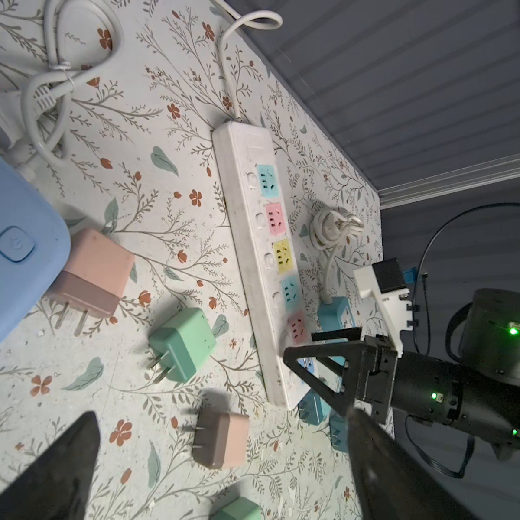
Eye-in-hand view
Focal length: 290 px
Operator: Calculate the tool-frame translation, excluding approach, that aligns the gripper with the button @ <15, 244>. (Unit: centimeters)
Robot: Shift 10.9 cm left and 2.5 cm up.
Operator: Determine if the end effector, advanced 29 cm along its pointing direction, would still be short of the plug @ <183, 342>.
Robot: No
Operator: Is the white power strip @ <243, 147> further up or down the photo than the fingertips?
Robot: In the photo, the white power strip @ <243, 147> appears further up.
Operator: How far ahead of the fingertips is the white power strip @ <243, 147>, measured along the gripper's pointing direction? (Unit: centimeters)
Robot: Approx. 26.8 cm.
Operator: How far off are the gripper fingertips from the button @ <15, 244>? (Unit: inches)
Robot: approx 5.5 in
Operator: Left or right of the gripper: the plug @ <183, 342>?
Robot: Left, judging by the image.
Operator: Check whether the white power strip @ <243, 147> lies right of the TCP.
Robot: Yes
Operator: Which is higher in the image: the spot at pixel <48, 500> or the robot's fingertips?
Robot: The robot's fingertips are higher in the image.
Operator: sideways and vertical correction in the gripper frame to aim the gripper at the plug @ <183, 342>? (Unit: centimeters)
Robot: It's 2.9 cm left and 7.1 cm down.
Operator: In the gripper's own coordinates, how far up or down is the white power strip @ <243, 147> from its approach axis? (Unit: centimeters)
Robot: It's 4.8 cm up.
